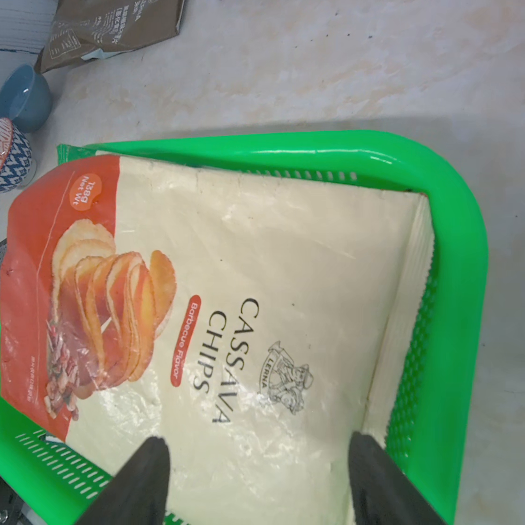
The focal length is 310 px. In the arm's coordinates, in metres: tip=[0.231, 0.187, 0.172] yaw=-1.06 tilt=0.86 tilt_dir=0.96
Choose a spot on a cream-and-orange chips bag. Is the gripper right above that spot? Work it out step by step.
Cream-and-orange chips bag: pixel (211, 299)
Where the gripper would land: (319, 415)
Error right in the picture ≈ -0.059 m
Error up in the picture ≈ 0.054 m
Picture right, in the arm's axes = (cos(yaw), sin(yaw)) = (cos(-1.06), sin(-1.06)) = (0.489, -0.872)
Picture up, in the arm's axes = (-sin(yaw), cos(yaw)) = (0.872, 0.489)
Move = error right · picture right + error up · picture up = -0.059 · (0.489, -0.872) + 0.054 · (0.872, 0.489) = (0.018, 0.078) m
Target = tip + move = (0.231, 0.187) + (0.018, 0.078) = (0.249, 0.265) m
Distance to move = √(0.018² + 0.078²) = 0.080 m
Lined up (within 0.02 m)? 0.080 ≥ 0.02, so no
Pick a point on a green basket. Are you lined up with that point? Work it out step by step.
Green basket: pixel (55, 479)
Where the gripper would land: (319, 415)
Error right in the picture ≈ -0.200 m
Error up in the picture ≈ -0.054 m
Picture right, in the arm's axes = (cos(yaw), sin(yaw)) = (cos(-1.06), sin(-1.06)) = (0.489, -0.872)
Picture up, in the arm's axes = (-sin(yaw), cos(yaw)) = (0.872, 0.489)
Move = error right · picture right + error up · picture up = -0.200 · (0.489, -0.872) + (-0.054) · (0.872, 0.489) = (-0.145, 0.148) m
Target = tip + move = (0.231, 0.187) + (-0.145, 0.148) = (0.086, 0.335) m
Distance to move = √((-0.145)² + 0.148²) = 0.207 m
Lined up (within 0.02 m)? 0.207 ≥ 0.02, so no
